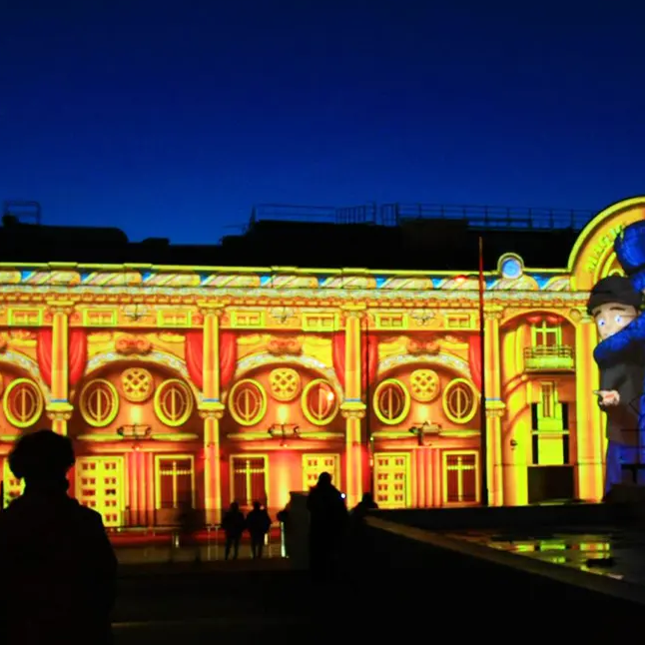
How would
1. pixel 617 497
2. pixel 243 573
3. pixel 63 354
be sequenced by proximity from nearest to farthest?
pixel 243 573
pixel 617 497
pixel 63 354

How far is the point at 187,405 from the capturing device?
39882 millimetres

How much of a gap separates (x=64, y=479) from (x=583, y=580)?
434 cm

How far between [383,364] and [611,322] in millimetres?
8574

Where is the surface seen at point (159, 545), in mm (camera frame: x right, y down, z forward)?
(-4988, 6822, 33766)

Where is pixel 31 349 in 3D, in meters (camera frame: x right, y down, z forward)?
(-10.10, 0.97, 38.97)

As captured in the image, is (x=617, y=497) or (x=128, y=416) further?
(x=128, y=416)

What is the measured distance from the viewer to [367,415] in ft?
133

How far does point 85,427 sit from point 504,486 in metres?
15.6

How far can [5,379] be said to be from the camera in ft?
128

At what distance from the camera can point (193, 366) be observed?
39787 millimetres

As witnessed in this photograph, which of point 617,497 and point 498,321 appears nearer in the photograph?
point 617,497

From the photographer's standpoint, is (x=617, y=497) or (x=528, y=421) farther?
(x=528, y=421)

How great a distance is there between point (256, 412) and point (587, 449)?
12.5 m

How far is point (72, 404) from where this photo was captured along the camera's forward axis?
127ft

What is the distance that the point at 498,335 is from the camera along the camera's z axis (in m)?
41.5

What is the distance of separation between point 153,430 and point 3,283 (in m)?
7.19

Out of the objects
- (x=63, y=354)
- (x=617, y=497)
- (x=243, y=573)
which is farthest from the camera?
(x=63, y=354)

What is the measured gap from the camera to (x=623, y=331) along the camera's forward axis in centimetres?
4000

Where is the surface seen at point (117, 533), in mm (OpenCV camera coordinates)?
(-6900, 7109, 37263)

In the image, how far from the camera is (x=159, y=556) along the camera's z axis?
29.0 metres

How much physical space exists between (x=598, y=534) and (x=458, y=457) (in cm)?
2092

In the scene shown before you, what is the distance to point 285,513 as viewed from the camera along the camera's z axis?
86.6 ft
